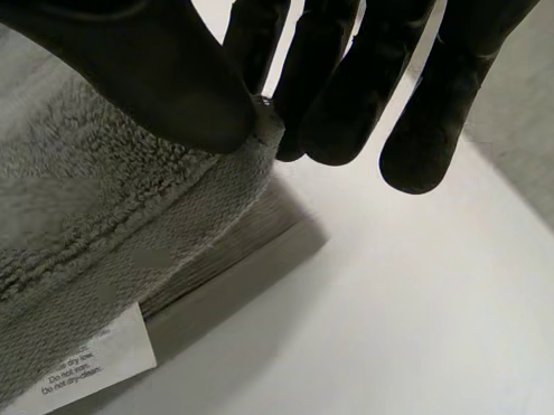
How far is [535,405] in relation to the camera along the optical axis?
12.36 inches

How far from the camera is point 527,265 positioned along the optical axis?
1.414 ft

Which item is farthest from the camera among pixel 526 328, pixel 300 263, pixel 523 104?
pixel 523 104

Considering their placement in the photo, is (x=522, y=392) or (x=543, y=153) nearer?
(x=522, y=392)

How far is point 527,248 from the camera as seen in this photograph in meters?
0.453

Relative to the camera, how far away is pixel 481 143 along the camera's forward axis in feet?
1.735

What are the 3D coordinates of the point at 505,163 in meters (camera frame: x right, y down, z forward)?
(0.271, -0.052, 0.521)

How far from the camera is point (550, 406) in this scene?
32.4 cm

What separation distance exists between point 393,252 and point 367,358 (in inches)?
3.48

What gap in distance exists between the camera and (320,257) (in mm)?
273

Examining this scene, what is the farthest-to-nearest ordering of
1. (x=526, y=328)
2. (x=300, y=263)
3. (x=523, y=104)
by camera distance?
(x=523, y=104), (x=526, y=328), (x=300, y=263)

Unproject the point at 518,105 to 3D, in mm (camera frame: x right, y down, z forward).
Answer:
(273, -115, 492)

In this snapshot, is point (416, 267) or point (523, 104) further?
point (523, 104)

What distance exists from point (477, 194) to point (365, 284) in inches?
9.53

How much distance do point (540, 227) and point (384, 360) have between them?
1.131 feet

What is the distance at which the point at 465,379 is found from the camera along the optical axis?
11.26 inches

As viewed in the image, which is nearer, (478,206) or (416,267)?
(416,267)

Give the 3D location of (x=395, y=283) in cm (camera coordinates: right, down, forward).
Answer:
(8.0, 5.1, 29.8)

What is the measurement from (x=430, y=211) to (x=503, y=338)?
0.366ft

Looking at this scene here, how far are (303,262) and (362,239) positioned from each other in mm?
59

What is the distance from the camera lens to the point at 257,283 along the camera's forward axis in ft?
0.795

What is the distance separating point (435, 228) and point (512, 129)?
22.3 cm

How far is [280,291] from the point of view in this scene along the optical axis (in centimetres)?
24.6
